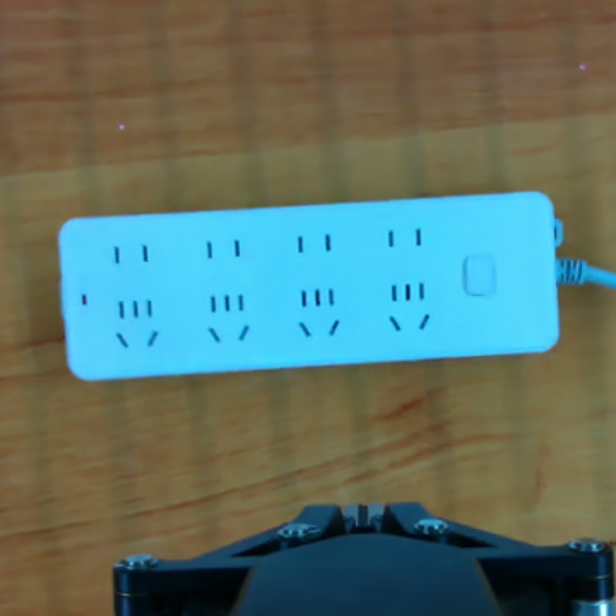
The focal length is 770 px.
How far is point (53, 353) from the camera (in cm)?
38.0
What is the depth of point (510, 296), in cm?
35.4
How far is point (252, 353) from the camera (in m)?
0.353
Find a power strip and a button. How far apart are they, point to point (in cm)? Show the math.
Power strip: pixel (387, 281), depth ≈ 35.3 cm
Button: pixel (478, 281), depth ≈ 35.3 cm
Gap in the image plane ≈ 4.2 cm
Depth gap = 35.3 − 35.3 = 0.0 cm
Distance = √(gap in the image plane² + depth gap²) = √(4.2² + 0.0²) = 4.2 cm
